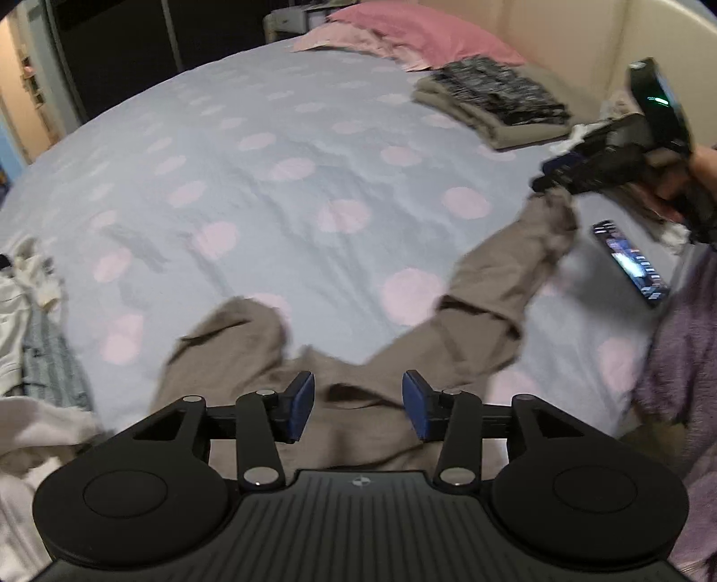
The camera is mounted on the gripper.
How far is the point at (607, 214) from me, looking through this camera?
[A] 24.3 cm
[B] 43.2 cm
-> [B]
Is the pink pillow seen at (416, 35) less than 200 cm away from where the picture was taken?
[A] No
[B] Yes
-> [B]
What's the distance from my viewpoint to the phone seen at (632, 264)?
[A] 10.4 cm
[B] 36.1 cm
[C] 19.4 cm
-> [B]
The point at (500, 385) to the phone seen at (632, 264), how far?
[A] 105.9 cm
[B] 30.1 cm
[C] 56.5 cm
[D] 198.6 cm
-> [B]
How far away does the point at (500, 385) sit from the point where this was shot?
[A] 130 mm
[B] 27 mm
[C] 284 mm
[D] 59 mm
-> [C]
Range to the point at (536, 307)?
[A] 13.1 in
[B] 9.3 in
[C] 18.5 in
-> [A]
